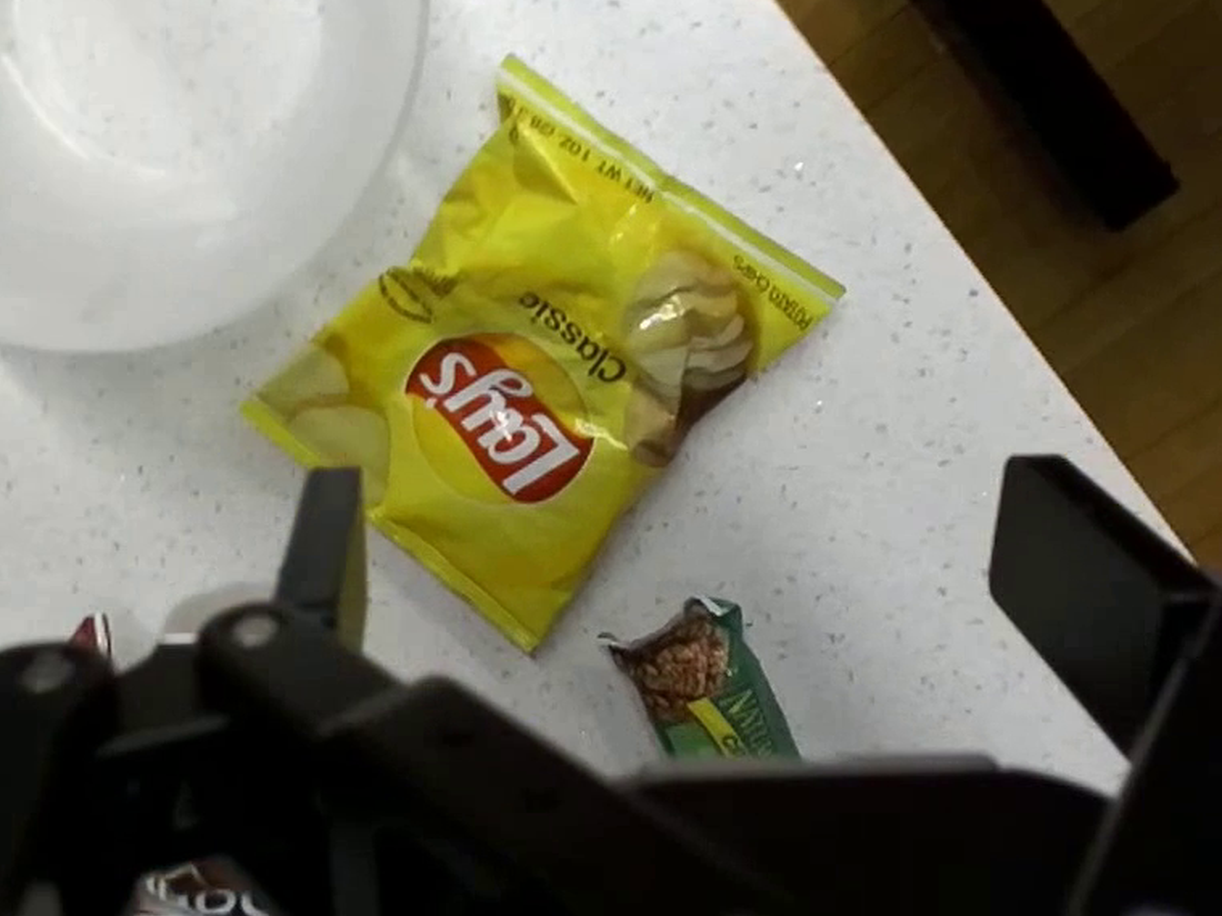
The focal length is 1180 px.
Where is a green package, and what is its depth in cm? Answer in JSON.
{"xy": [707, 688], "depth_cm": 40.8}
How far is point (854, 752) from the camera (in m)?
0.431
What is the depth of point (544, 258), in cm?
36.9
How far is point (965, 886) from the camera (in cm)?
8.6
